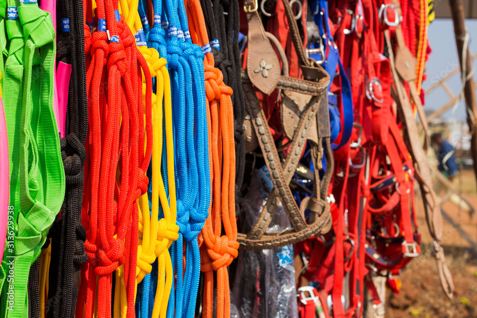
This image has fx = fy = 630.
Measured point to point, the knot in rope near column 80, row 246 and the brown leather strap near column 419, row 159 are 701 mm apart.
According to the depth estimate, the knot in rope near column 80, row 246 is 790 mm from the camera.
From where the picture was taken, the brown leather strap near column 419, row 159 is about 1214 mm away.
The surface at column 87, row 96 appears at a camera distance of 808 mm.
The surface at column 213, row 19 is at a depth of 905 mm.
